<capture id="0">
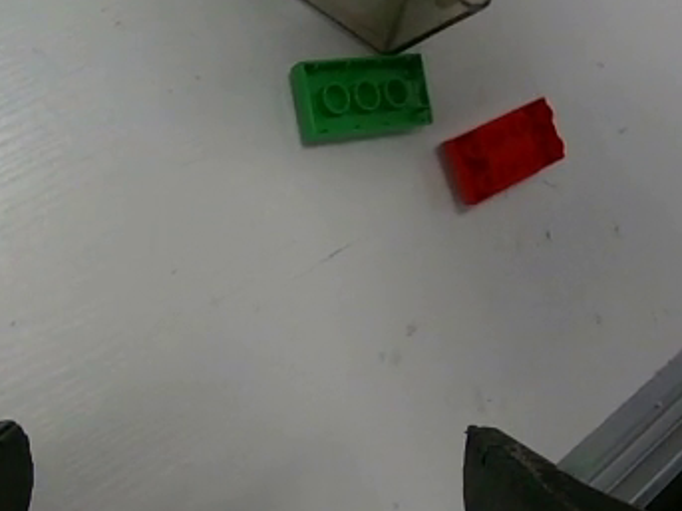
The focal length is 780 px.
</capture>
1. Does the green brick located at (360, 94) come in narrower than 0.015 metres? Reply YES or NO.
NO.
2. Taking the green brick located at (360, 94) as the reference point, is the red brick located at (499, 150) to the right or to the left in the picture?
right
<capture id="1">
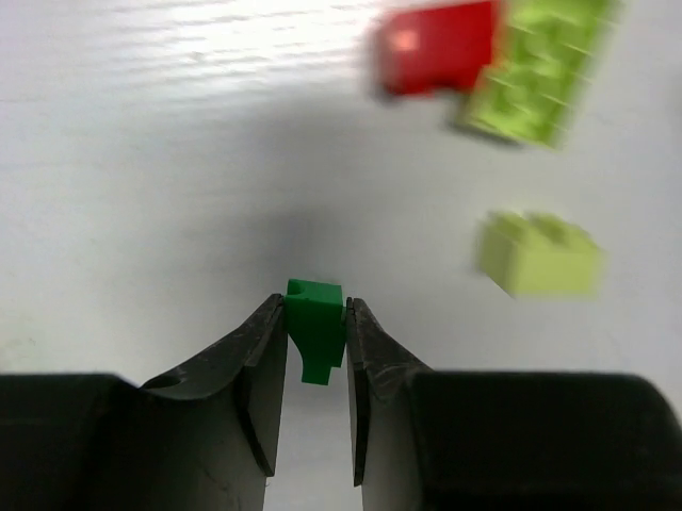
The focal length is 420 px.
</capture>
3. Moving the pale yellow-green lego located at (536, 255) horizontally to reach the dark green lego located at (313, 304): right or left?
left
